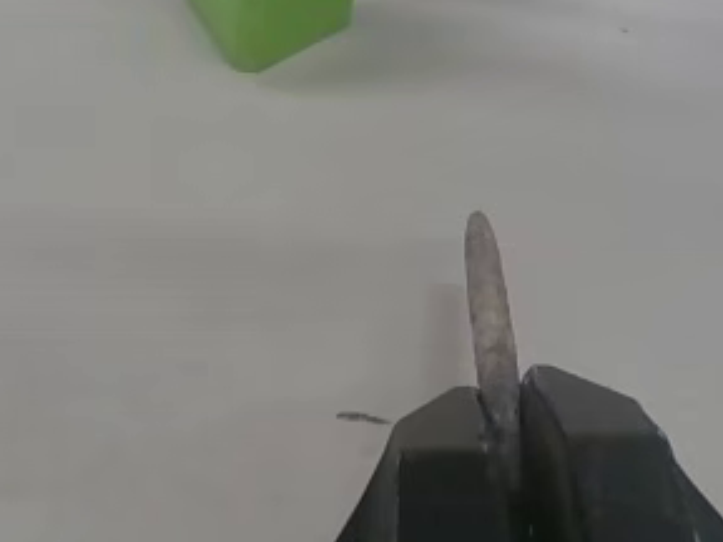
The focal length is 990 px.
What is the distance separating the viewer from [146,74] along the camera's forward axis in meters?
0.174

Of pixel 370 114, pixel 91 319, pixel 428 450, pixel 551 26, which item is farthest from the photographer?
pixel 551 26

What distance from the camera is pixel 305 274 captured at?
0.451ft

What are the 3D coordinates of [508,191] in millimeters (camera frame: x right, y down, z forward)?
(24, -13, 158)

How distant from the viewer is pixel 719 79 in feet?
0.647

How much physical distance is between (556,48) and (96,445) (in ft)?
0.421

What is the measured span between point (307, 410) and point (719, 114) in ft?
0.365

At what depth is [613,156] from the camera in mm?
170

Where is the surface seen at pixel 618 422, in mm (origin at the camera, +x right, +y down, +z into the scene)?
(21, 13, 80)

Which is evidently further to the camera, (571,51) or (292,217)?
(571,51)

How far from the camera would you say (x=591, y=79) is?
0.191 metres

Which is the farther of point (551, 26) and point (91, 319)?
point (551, 26)

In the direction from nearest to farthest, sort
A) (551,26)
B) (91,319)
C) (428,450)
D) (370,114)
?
(428,450) < (91,319) < (370,114) < (551,26)

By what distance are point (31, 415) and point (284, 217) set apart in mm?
49

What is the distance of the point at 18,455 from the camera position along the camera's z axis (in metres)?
0.109

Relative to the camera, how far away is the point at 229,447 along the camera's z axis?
113 millimetres

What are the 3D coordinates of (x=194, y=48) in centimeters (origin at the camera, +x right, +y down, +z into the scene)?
(-3.0, -4.0, 18.3)

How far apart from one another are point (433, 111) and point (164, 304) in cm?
6.8

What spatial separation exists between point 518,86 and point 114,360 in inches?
3.86

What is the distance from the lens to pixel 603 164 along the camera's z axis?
0.168 m

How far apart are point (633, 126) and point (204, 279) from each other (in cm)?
8.8

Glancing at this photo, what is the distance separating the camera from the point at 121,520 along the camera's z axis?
0.340 feet

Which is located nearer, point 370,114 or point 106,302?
point 106,302
